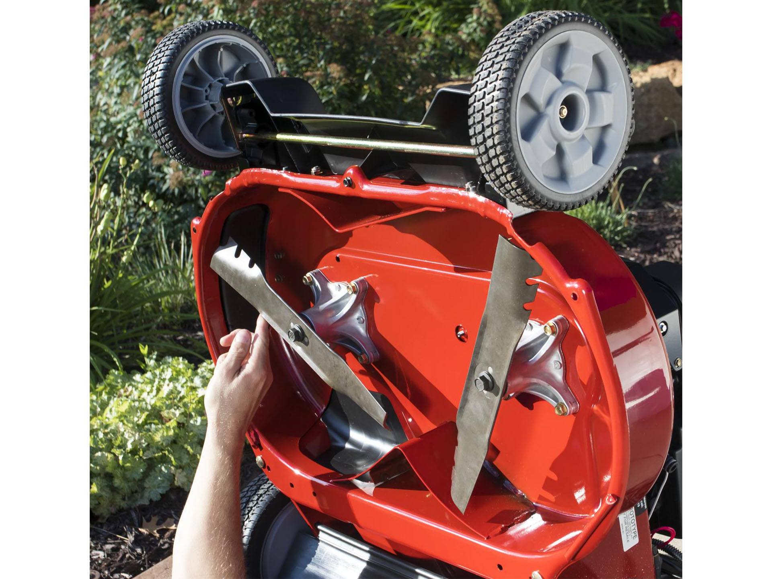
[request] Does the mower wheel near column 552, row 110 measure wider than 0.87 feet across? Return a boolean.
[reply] False
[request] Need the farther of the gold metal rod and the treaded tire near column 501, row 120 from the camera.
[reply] Farther: the gold metal rod
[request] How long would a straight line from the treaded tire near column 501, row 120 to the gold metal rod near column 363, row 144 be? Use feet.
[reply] 0.8 feet
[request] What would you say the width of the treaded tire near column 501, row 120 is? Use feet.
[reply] Maybe 0.7 feet.
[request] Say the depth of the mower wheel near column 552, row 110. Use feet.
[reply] The mower wheel near column 552, row 110 sits about 4.1 feet away.
